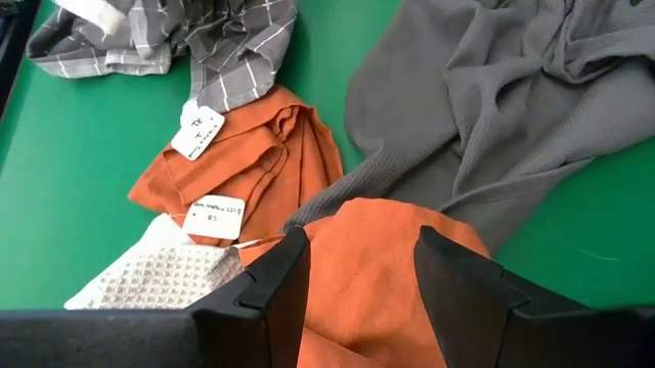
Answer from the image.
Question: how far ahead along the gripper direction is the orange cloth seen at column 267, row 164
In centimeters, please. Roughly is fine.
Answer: The orange cloth seen at column 267, row 164 is 19 centimeters ahead.

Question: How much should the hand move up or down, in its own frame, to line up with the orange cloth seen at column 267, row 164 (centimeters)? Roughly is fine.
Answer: The TCP, moving up or down in gripper coordinates to center on the orange cloth seen at column 267, row 164, needs to go 3 centimeters down.

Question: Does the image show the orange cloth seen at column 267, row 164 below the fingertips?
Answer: No.

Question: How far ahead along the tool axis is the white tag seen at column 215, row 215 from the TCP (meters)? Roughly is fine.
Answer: Looks like 0.16 meters.

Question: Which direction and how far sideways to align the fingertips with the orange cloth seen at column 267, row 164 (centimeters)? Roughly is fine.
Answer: For the orange cloth seen at column 267, row 164: 7 centimeters left.

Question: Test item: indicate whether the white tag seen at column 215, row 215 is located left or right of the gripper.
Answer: The answer is left.

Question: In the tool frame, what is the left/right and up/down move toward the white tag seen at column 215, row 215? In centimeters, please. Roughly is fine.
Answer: To line the gripper up with the white tag seen at column 215, row 215 in its own frame, it should move 11 centimeters left and 6 centimeters down.

